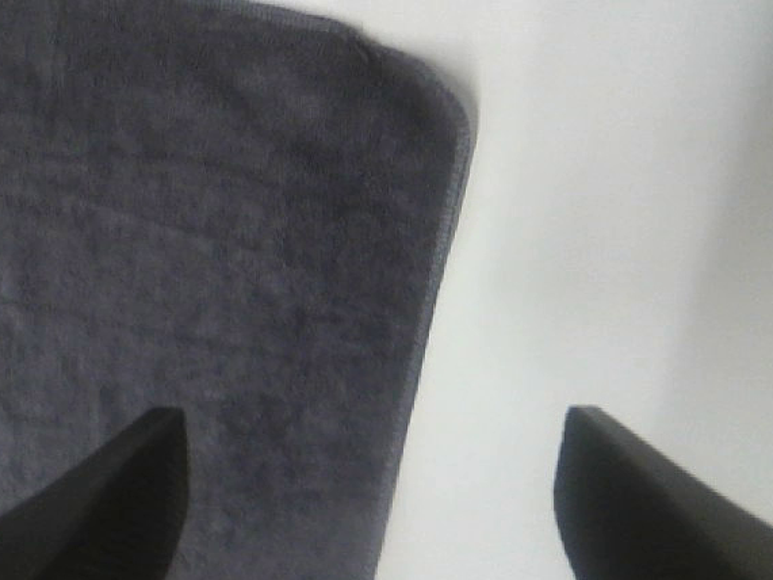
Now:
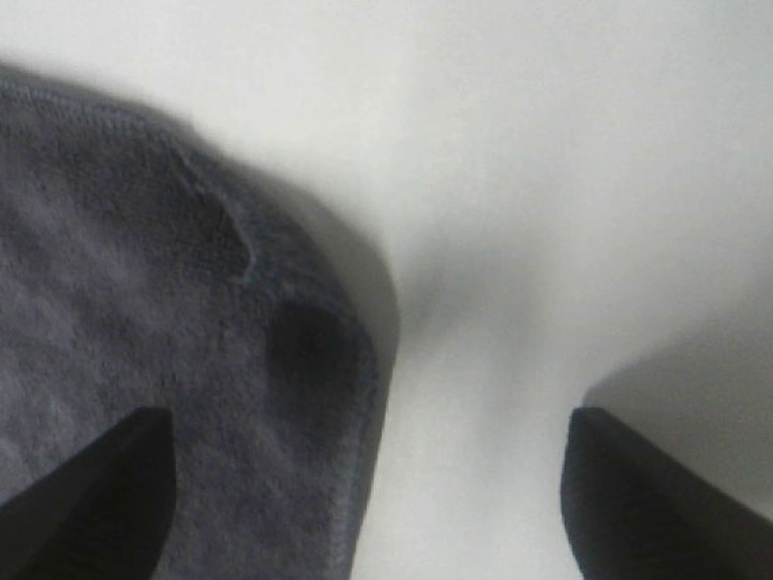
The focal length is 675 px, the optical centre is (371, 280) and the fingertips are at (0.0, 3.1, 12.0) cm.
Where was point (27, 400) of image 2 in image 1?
[224, 209]
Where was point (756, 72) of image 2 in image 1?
out of view
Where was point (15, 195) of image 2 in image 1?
[238, 72]
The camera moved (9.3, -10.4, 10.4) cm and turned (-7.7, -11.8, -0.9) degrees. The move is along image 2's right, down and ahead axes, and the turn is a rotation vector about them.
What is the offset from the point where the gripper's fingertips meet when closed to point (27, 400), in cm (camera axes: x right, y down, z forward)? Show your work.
In image 1: (224, 209)
Lens distortion: small
Corrected for the turn = (224, 209) rotated by (7.7, 11.8, 0.9) degrees = (366, 117)
Parallax in x = 366 - 27 = 339 px
Pixels from centre = 366 - 371 = -5 px
Depth = (focal length * move right - pixels from centre * move ahead) / parallax = (675 * 9.3 - (-5) * 10.4) / 339 = (6277.5 - (-52)) / 339 = 6329.5 / 339 = 18.7 cm
Right of the camera = (x - centre x) * depth / focal length = (27 - 371) * 18.7 / 675 = -9.5 cm
Down from the camera = (y - centre y) * depth / focal length = (400 - 280) * 18.7 / 675 = 3.3 cm
From the fingertips = (right, down, depth) - fingertips = (-9.5, 3.3, 18.7) - (0.0, 3.1, 12.0) = (-9.5, 0.2, 6.7) cm
Between the fingers? no
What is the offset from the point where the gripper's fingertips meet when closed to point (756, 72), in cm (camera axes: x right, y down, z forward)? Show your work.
In image 1: out of view, so can't triangulate
Depth: about 10.8 cm
Right of the camera = (x - centre x) * depth / focal length = (756 - 371) * 10.8 / 675 = 6.2 cm
Down from the camera = (y - centre y) * depth / focal length = (72 - 280) * 10.8 / 675 = -3.3 cm
From the fingertips = (right, down, depth) - fingertips = (6.2, -3.3, 10.8) - (0.0, 3.1, 12.0) = (6.2, -6.4, -1.2) cm
Between the fingers? no
